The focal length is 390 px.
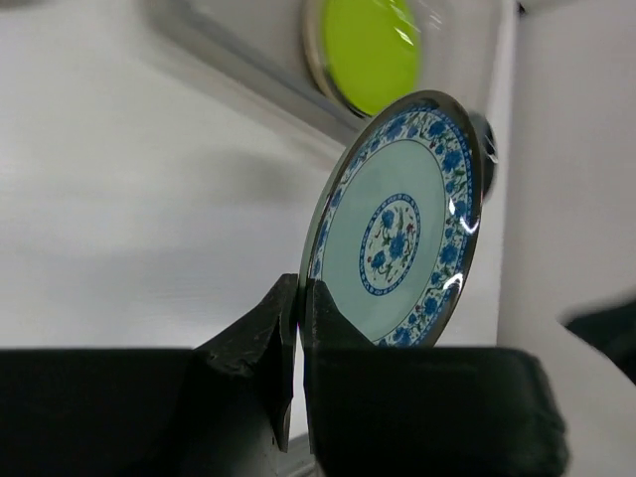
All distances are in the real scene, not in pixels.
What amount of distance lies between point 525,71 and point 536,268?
16.13 inches

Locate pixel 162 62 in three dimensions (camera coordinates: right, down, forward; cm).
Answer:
(-11.8, -13.7, 29.5)

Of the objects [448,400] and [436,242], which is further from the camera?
[436,242]

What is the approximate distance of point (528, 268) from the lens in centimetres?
79.0

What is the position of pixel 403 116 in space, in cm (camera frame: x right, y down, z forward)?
(3.7, -5.4, 16.9)

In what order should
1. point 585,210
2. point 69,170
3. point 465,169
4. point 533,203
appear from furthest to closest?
point 533,203 → point 585,210 → point 69,170 → point 465,169

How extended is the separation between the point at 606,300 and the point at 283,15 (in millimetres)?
714

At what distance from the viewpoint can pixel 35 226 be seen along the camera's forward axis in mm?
247

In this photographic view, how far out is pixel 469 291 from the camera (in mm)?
690

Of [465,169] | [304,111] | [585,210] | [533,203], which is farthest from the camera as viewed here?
[533,203]

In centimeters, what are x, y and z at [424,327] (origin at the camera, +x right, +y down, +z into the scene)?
(6.4, 5.1, 23.3)

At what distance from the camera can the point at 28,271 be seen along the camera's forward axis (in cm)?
24.6

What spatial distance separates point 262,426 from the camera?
0.062m

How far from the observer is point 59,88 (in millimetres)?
250

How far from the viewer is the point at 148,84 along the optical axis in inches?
11.38

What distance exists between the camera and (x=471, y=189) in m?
0.223

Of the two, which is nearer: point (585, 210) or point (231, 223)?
point (231, 223)

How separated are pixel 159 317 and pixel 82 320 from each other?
0.178 feet

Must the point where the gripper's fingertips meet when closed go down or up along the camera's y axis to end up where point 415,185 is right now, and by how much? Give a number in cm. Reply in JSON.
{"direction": "up", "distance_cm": 4.5}

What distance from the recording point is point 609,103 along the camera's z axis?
0.695 m

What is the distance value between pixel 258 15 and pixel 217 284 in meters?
0.245

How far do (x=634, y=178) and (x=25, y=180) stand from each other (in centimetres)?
84.8

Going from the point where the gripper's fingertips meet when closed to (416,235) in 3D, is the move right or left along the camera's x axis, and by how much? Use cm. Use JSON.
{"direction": "right", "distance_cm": 6.0}

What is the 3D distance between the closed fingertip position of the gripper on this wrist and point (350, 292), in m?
0.040

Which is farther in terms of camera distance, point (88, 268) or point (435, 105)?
point (88, 268)

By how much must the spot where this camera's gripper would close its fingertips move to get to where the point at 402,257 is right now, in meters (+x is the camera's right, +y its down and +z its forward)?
(0.052, -0.008, 0.060)

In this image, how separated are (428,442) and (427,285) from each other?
0.212m
